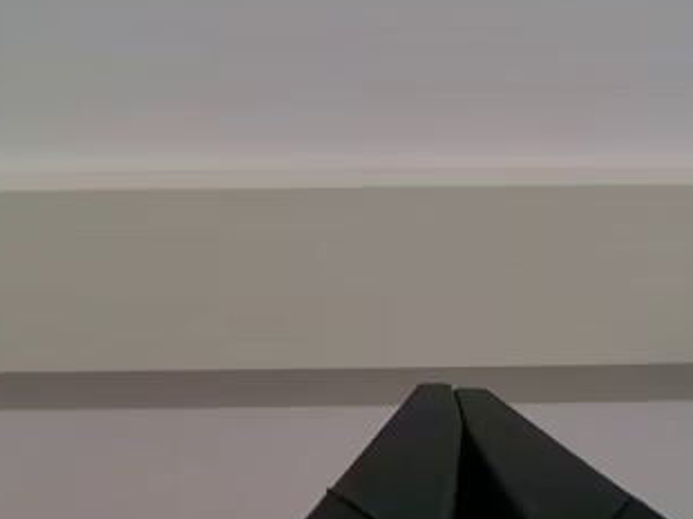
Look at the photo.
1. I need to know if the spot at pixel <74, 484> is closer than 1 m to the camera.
yes
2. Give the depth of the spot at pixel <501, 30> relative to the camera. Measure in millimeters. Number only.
383
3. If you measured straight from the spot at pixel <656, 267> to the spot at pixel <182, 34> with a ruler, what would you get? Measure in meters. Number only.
0.244
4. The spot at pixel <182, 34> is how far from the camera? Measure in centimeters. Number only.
38.2
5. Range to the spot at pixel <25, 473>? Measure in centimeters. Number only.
45.6
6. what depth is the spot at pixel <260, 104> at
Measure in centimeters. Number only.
39.4
